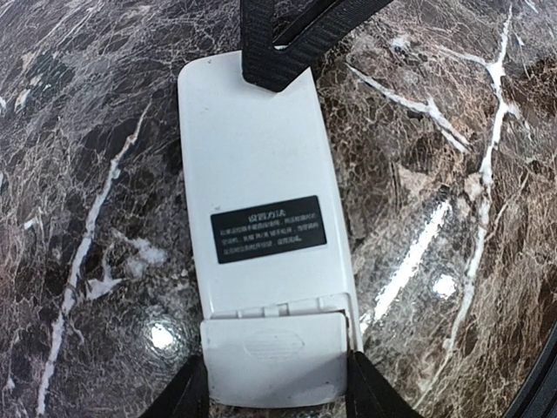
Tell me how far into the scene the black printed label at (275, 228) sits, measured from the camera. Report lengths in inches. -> 3.9 inches
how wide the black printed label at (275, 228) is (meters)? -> 0.016 meters
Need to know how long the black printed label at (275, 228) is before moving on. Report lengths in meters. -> 0.036 meters
